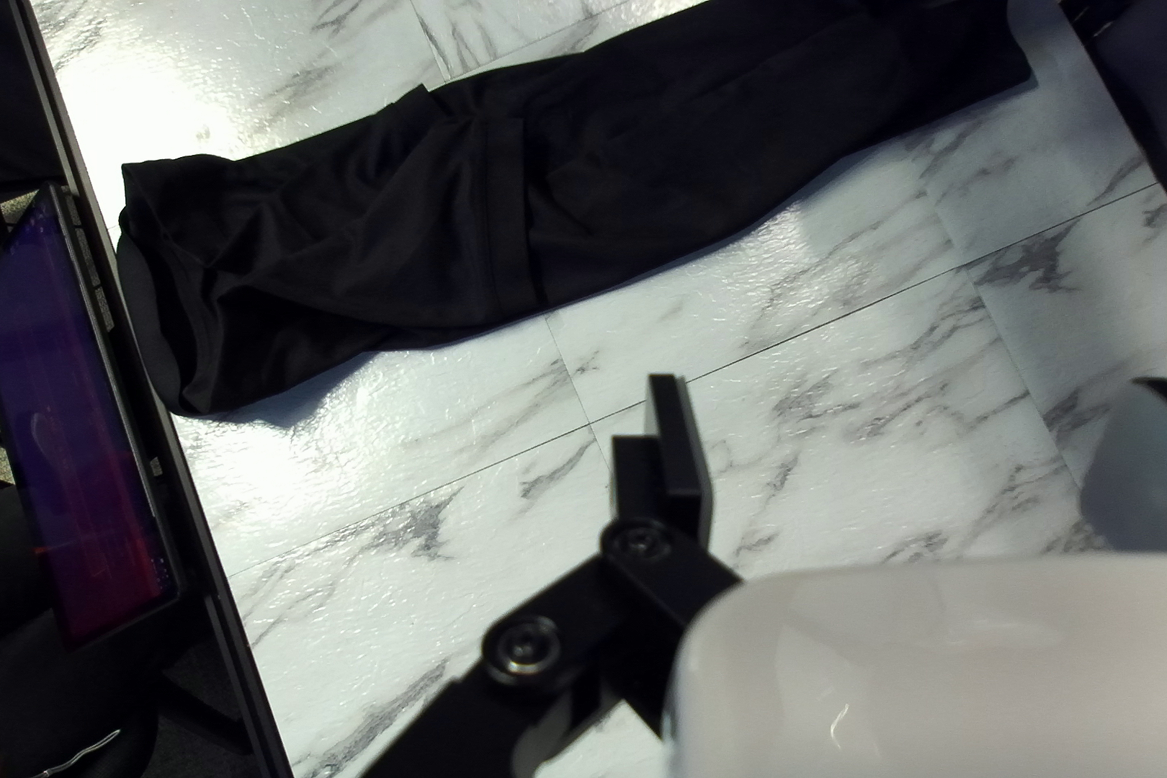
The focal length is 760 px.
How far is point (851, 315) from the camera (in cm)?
57.4
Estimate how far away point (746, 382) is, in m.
0.57
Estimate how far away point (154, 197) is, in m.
0.56
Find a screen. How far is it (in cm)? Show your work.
Position in the image: (72, 433)
Opposite edges: (10, 240), (123, 624)
Size in pixels = √((123 - 10)² + (624 - 240)²) = 400 px
Real size ≈ 35.2 cm
Distance from the camera = focal length × real size / size in pixels = 760 × 35.2 / 400 = 66.9 cm
